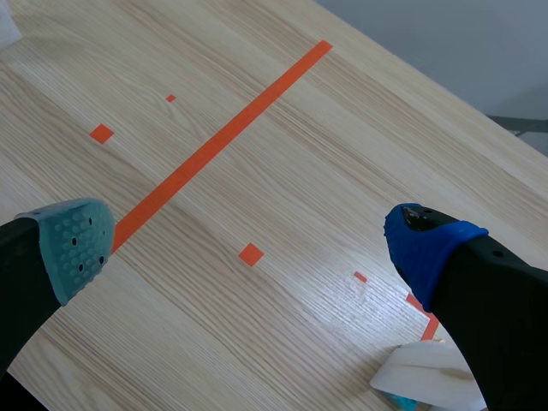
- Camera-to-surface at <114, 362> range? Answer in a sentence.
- The distance between the lens and the surface at <114, 362> is 291 millimeters.
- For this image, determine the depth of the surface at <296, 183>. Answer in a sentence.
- The z-distance from the camera to the surface at <296, 183> is 396 millimeters.
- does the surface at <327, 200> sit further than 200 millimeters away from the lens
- yes
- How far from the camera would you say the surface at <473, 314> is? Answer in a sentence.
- The z-distance from the camera to the surface at <473, 314> is 79 millimeters.
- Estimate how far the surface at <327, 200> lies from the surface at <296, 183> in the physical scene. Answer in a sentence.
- In the real scene, the surface at <296, 183> and the surface at <327, 200> are separated by 41 millimeters, point to point.
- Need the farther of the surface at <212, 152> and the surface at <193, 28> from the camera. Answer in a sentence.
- Of the surface at <212, 152> and the surface at <193, 28>, the one with the larger depth is the surface at <193, 28>.
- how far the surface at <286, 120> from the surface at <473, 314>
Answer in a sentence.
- The surface at <286, 120> and the surface at <473, 314> are 377 millimeters apart.
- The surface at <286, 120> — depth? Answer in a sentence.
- The range from the camera to the surface at <286, 120> is 430 millimeters.
